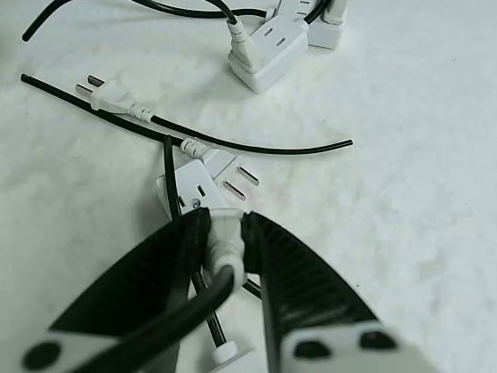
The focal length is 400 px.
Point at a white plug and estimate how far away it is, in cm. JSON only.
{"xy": [221, 250], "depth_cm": 12.0}
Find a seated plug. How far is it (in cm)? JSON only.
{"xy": [238, 35], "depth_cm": 23.0}
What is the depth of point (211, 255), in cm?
12.1
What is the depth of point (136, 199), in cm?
23.3
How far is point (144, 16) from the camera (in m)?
0.304
